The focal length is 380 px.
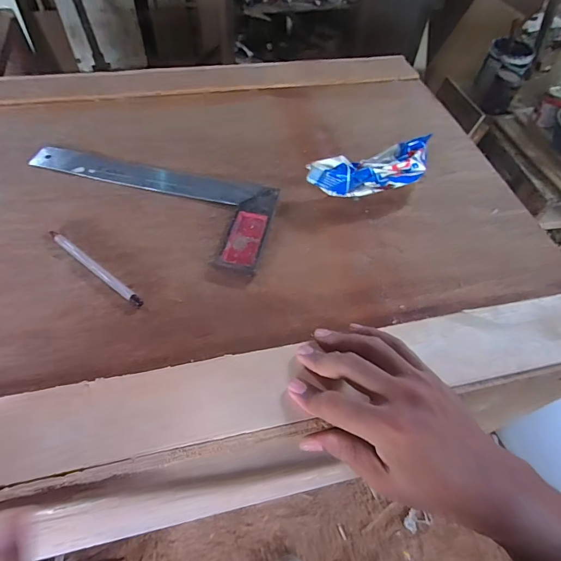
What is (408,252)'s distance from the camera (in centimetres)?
41.2

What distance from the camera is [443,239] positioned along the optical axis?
0.425m

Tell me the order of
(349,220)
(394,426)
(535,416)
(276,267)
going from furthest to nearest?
(535,416), (349,220), (276,267), (394,426)

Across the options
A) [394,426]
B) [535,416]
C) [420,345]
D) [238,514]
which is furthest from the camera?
[535,416]

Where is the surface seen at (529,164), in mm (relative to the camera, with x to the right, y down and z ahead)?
(999, -467, 1523)

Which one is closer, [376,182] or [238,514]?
[376,182]

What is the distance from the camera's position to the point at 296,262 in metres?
0.394

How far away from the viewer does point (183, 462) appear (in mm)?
279

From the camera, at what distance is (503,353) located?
13.63 inches

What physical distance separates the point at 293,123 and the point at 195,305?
322 mm

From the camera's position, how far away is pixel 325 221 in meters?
0.433

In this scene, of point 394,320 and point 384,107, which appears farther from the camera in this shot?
point 384,107

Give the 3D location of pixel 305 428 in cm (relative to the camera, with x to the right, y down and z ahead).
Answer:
(2.0, 11.6, 29.7)

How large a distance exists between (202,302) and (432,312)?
225 mm

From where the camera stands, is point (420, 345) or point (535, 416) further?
point (535, 416)

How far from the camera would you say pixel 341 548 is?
1322mm

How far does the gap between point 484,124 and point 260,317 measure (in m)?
1.782

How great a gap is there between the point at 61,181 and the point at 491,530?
52.3 centimetres

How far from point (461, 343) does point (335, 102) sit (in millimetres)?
415

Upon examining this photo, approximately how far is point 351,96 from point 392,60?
153 mm

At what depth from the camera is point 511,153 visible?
1571mm

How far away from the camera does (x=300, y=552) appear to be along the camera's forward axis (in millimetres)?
1308

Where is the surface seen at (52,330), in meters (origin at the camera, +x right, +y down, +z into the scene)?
(-0.202, 0.045, 0.336)
